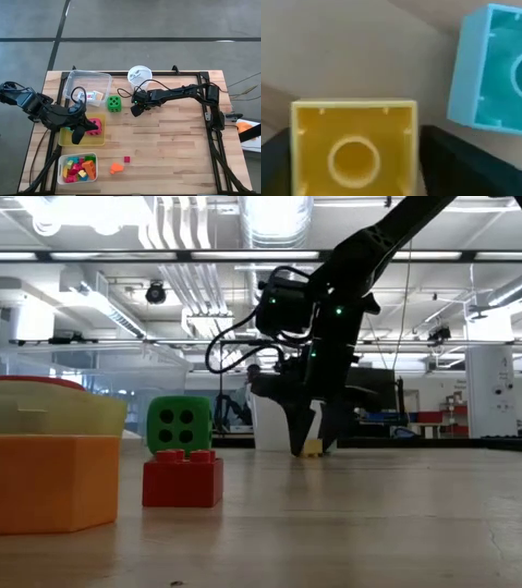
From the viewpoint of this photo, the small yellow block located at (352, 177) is 9.9 cm away.
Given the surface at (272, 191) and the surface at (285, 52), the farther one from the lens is the surface at (285, 52).
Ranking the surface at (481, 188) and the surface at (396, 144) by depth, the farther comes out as the surface at (396, 144).
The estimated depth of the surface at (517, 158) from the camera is 12.0 cm.
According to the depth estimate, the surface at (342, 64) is 11.1 cm from the camera.
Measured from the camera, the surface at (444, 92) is 11.6 cm away.
